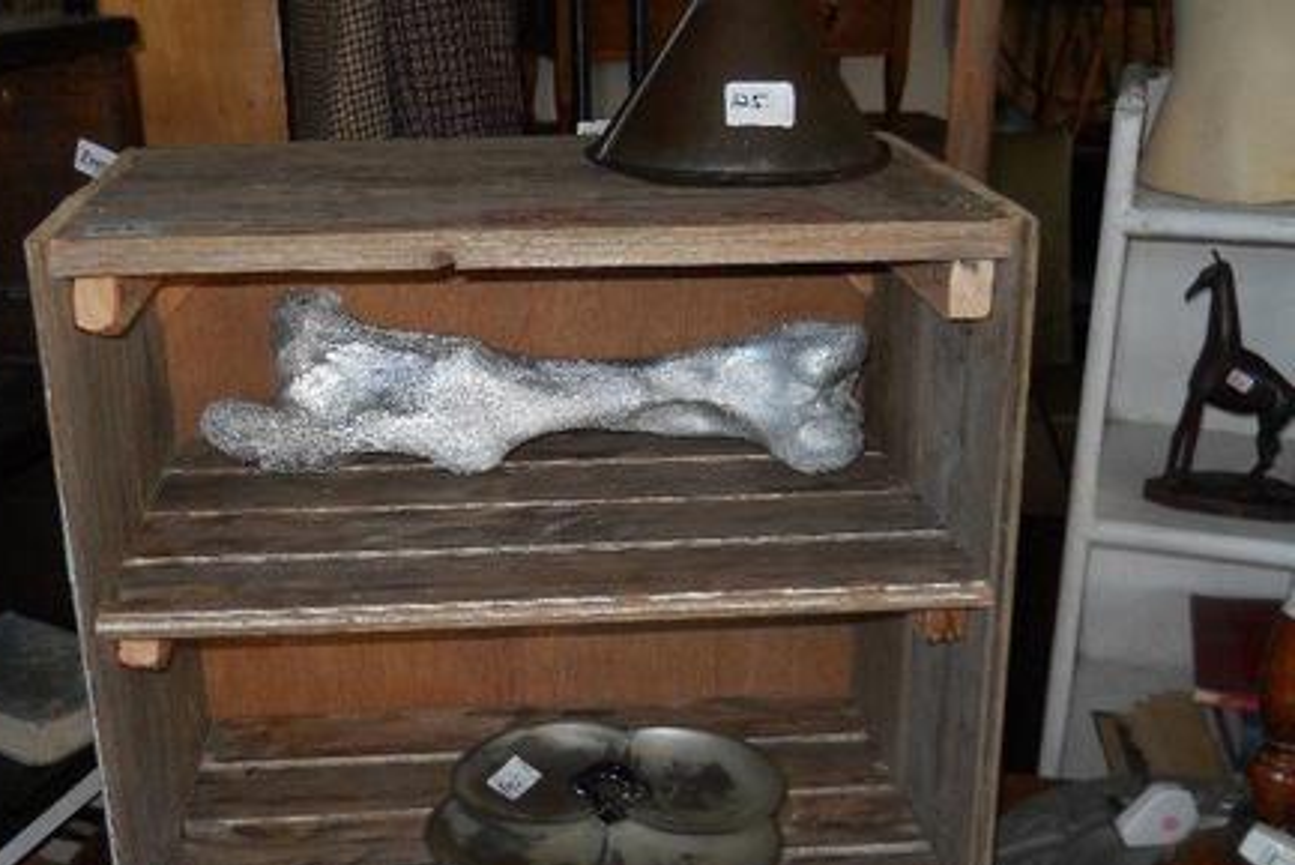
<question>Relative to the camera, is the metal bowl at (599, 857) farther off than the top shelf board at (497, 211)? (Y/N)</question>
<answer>Y.</answer>
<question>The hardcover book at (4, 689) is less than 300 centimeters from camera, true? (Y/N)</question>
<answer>Y.</answer>
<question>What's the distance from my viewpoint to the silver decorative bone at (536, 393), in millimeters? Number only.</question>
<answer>1554</answer>
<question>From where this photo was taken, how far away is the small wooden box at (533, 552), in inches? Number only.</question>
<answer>57.0</answer>
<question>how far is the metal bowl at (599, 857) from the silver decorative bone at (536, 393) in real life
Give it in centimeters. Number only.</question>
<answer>31.0</answer>
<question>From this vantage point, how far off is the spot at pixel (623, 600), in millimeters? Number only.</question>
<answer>1396</answer>
